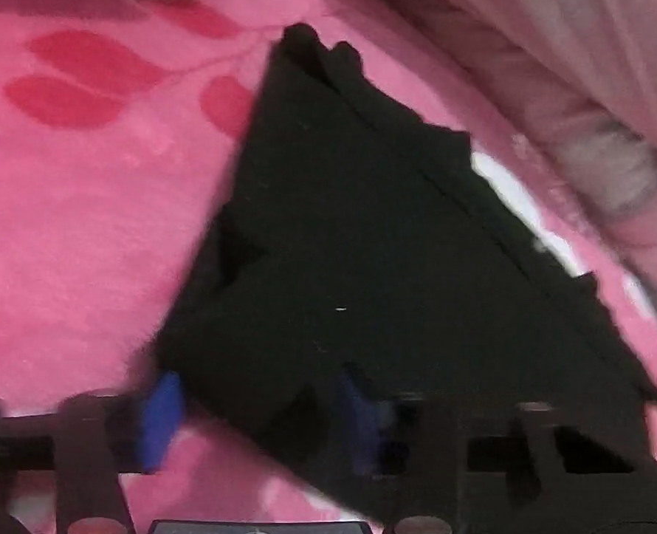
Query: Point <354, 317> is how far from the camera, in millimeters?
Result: roughly 188 millimeters
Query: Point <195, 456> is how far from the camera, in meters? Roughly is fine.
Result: roughly 0.13 meters
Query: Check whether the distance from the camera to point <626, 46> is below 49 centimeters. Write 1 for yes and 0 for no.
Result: 1
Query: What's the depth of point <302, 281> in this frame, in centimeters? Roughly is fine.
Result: roughly 18 centimeters
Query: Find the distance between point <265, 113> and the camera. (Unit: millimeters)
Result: roughly 228 millimeters
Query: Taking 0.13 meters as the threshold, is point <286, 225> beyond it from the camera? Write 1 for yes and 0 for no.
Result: 1
